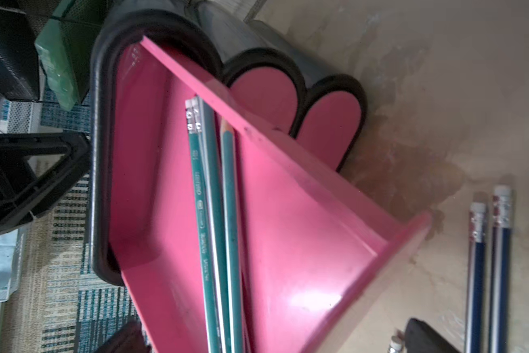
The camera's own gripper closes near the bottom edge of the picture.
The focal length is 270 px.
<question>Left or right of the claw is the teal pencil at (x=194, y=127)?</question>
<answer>left</answer>
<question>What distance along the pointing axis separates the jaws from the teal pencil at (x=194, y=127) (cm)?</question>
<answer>8.4</answer>
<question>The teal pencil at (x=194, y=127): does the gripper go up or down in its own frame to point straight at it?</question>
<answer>up</answer>
